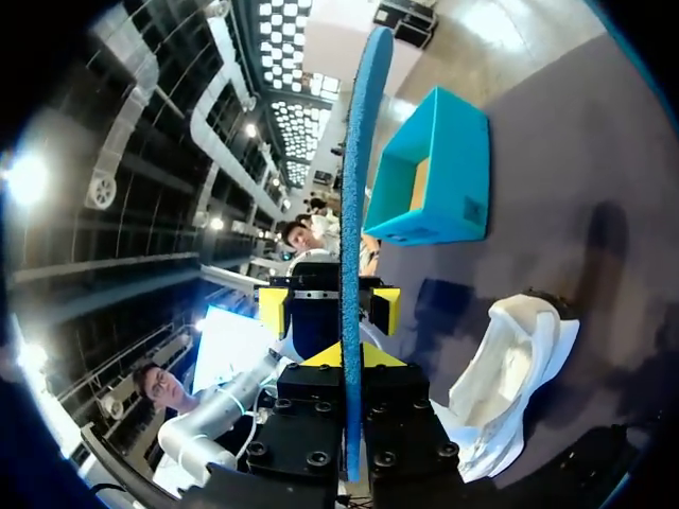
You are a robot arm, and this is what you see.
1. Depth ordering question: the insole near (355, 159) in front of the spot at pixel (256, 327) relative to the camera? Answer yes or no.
Yes
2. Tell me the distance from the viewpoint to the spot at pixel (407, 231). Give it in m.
0.475 m
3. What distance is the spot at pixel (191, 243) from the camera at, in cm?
553.3 cm
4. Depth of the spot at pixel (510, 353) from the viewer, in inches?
8.1 in
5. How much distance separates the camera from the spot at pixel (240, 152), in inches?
248.3 in
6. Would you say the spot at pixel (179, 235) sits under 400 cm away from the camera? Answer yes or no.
No
